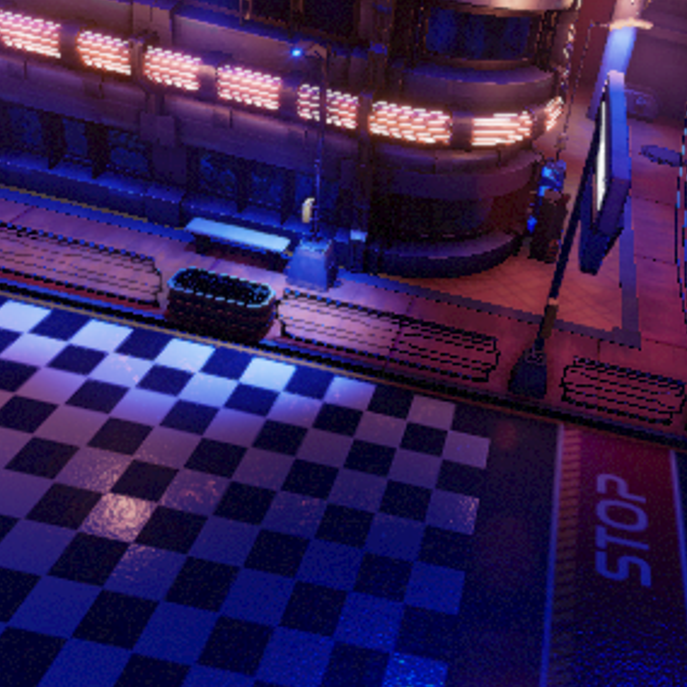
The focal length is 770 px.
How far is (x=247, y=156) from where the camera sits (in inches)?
802

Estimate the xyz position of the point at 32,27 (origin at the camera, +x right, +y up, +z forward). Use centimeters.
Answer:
(-659, 697, 1932)

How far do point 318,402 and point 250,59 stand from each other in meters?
8.26

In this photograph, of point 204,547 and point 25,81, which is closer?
point 204,547

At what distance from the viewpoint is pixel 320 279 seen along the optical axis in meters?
20.0

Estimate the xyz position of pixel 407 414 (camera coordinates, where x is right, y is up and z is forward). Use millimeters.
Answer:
(1493, -1569, 16743)

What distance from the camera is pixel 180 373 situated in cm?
1734

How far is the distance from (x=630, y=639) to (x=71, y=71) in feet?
59.3

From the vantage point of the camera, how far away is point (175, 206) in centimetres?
2167

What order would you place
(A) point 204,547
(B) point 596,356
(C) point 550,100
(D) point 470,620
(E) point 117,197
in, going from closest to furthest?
(D) point 470,620
(A) point 204,547
(B) point 596,356
(C) point 550,100
(E) point 117,197

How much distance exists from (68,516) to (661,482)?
11284 mm

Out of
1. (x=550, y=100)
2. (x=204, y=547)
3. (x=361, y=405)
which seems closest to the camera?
(x=204, y=547)

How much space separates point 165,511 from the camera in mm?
14231

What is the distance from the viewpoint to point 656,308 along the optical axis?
69.1 feet

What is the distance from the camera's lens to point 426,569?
13.4 meters

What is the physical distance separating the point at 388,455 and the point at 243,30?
10.3m

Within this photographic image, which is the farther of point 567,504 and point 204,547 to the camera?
point 567,504

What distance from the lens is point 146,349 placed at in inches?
706

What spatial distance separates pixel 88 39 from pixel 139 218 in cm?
468

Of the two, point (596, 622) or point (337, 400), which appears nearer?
point (596, 622)

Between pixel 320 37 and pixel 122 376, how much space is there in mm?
8880

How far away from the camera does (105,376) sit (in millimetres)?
17110

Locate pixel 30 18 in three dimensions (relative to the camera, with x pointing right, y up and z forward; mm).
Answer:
(-6668, 7214, 19426)
